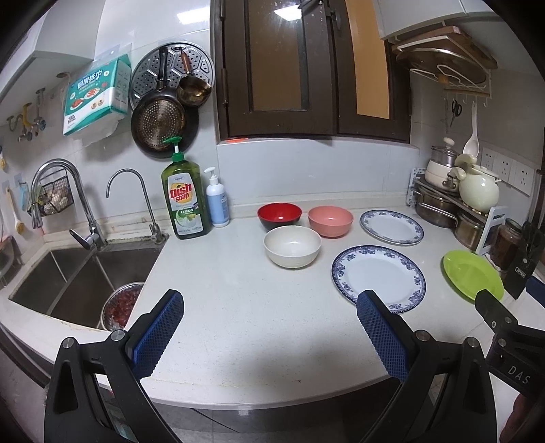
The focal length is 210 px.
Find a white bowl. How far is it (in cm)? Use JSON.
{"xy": [292, 246], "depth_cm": 49.1}
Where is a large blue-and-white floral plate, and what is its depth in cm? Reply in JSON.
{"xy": [383, 270], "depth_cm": 40.4}
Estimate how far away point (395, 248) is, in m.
0.471
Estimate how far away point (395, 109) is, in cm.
58.9
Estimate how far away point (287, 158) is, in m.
0.600
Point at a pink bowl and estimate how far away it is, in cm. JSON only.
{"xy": [324, 216], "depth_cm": 58.5}
